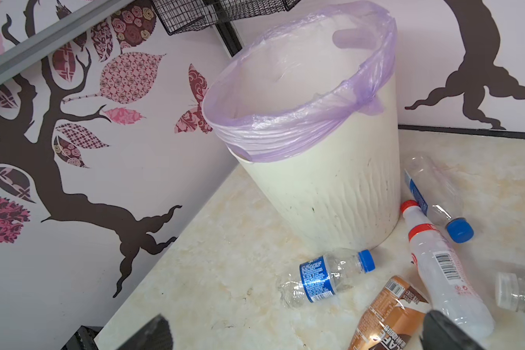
Q: Sweeping your eyes across the image from left to right, which do you reach first, the red-capped white bottle at pixel column 454, row 297 or the blue-capped bottle at pixel column 325, row 276?
a: the red-capped white bottle
b: the blue-capped bottle
A: b: the blue-capped bottle
Q: Which side should I shove the red-capped white bottle at pixel column 454, row 297 from, right or left, so it slides out of the frame across the closer side edge?
a: left
b: right
A: a: left
